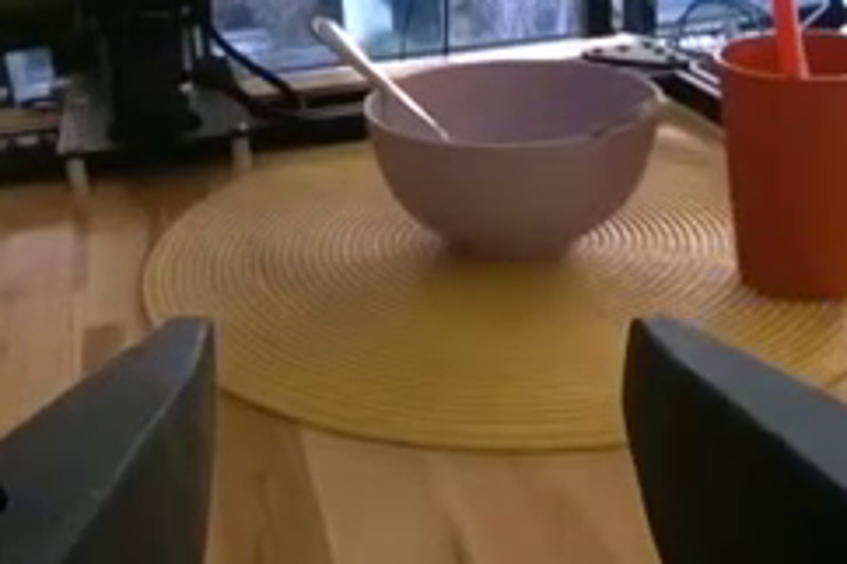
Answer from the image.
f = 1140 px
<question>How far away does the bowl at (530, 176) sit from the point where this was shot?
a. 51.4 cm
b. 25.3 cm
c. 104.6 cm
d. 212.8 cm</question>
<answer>a</answer>
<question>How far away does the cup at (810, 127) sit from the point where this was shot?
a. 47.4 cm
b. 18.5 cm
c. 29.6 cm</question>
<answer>a</answer>
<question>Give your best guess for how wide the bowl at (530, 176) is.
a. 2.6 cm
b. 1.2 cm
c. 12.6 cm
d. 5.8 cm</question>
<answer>c</answer>
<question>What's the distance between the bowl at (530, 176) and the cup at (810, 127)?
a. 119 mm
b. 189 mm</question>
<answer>a</answer>
